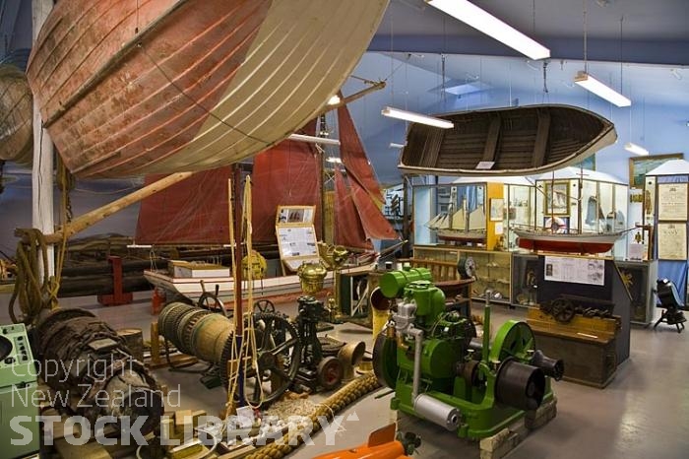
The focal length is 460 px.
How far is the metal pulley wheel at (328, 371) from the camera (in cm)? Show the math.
Edge pixels: (329, 356), (329, 390)
Physical size ~ 32.5 cm
Size in pixels = 390 - 356 = 34 px
Distance = focal length * physical size / size in pixels = 460 * 32.5 / 34 = 439.7 cm
